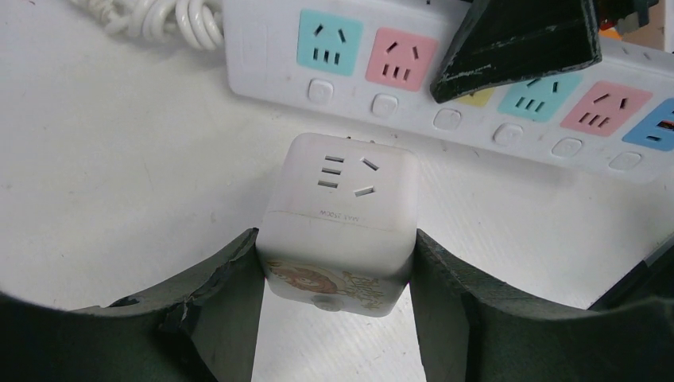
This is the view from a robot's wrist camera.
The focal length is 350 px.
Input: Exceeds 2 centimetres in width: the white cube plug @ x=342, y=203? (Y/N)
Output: Y
